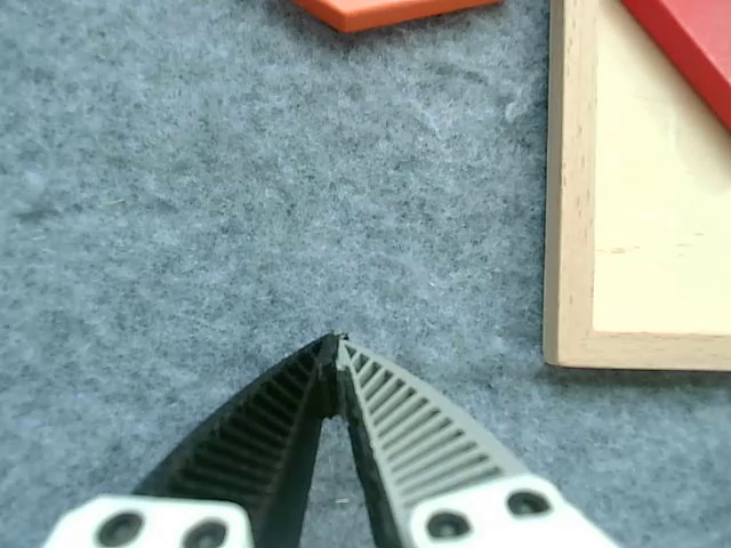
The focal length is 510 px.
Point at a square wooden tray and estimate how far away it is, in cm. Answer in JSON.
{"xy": [637, 202], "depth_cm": 13.8}
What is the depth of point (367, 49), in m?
0.14
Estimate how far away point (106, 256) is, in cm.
12.6
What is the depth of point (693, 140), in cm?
14.0
